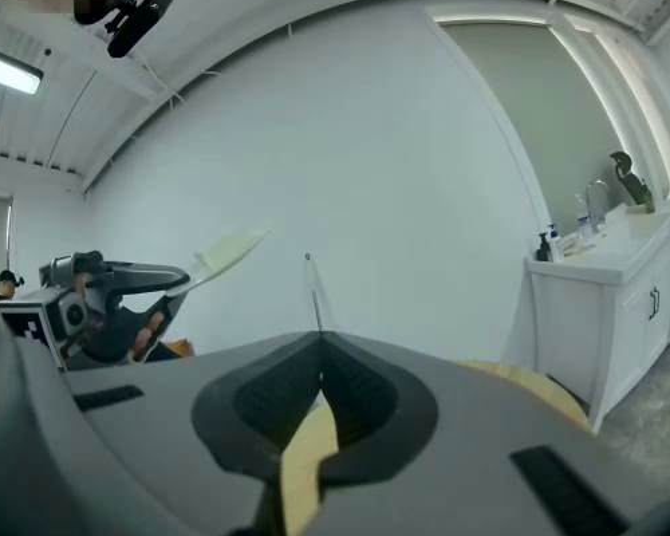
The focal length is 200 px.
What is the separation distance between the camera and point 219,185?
41.60 inches

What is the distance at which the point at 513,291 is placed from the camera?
79.7 cm

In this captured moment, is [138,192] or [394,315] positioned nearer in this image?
[394,315]

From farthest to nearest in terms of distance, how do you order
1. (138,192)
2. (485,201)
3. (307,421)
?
(138,192) → (485,201) → (307,421)

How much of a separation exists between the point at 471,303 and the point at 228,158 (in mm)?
1525

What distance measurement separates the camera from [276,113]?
942mm

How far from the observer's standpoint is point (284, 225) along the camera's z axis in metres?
0.996

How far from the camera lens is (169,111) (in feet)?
3.661

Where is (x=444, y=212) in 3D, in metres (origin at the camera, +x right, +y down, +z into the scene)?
(0.495, -0.238, 0.834)

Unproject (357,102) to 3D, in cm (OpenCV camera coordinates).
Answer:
(12.5, -85.3, 84.8)

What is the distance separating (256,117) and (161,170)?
3.031 feet

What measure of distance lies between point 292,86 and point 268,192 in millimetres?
682

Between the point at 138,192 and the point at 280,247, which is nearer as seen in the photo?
the point at 280,247

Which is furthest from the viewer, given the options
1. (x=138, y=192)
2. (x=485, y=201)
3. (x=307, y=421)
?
(x=138, y=192)

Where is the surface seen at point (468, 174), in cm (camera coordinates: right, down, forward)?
(62.5, -41.1, 78.7)

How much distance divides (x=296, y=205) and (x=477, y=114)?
105.0 cm

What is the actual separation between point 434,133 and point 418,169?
8.38 inches

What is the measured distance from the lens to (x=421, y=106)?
30.95 inches

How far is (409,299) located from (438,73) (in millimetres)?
1208

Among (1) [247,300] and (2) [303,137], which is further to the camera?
(1) [247,300]

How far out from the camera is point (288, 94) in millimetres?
915

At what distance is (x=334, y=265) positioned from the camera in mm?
964

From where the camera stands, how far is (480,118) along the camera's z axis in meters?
0.730
